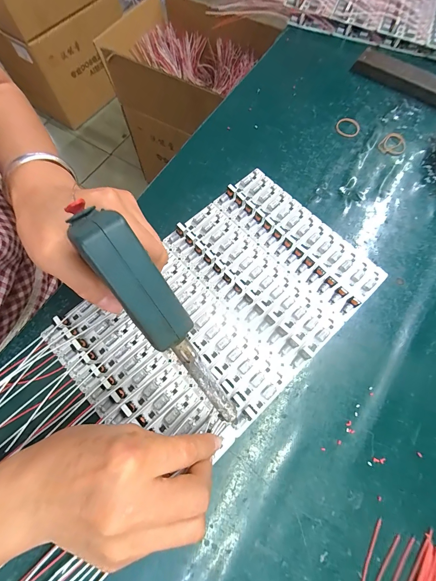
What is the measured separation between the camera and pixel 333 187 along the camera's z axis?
0.324m

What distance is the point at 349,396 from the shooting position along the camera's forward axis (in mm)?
244

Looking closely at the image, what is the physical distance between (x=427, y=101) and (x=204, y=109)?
0.468 meters

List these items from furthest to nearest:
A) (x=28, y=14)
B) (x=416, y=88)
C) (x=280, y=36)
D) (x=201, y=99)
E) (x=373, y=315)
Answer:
(x=28, y=14), (x=201, y=99), (x=280, y=36), (x=416, y=88), (x=373, y=315)

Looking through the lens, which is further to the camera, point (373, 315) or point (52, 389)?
point (373, 315)

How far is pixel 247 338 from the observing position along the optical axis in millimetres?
261

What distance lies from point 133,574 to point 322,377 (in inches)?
8.46

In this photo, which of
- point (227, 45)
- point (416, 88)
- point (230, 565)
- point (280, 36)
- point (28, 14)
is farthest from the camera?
point (28, 14)

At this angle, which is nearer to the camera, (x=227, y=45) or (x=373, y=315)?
(x=373, y=315)

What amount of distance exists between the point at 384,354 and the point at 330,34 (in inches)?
19.68

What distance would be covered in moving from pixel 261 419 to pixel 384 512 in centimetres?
11.6

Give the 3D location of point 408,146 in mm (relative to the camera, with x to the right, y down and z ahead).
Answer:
(247, -187, 346)

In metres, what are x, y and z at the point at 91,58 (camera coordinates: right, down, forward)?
(-0.565, -1.039, 1.191)

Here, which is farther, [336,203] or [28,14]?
[28,14]

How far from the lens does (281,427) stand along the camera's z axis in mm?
237

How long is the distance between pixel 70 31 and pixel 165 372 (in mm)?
1495

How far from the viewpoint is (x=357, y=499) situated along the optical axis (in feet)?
0.719

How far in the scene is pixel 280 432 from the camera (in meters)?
0.236

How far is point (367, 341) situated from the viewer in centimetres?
26.0

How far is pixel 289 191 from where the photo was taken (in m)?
0.320

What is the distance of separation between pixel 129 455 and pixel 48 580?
0.154 m

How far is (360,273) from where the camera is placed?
11.03 inches

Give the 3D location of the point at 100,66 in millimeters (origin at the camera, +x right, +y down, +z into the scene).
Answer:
(-551, -1053, 1247)
